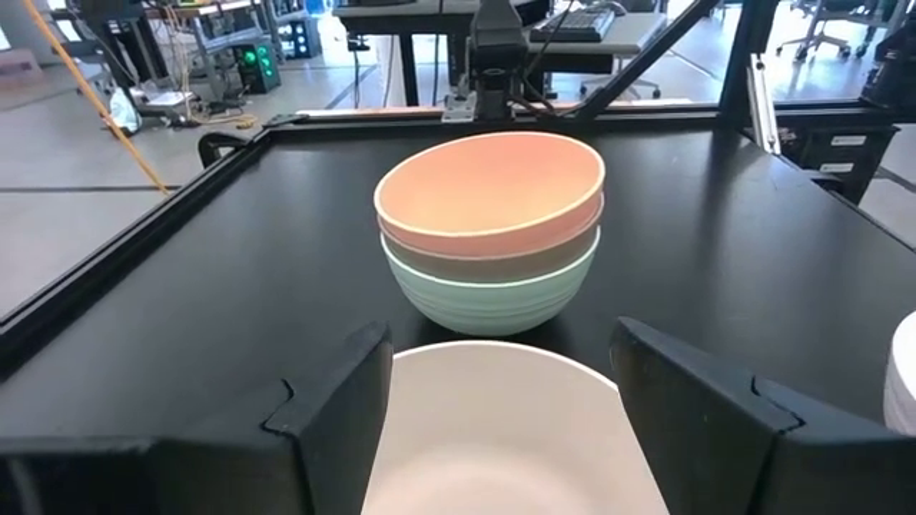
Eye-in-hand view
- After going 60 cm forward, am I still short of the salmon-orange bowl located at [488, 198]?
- no
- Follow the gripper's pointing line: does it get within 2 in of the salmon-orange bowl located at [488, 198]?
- yes
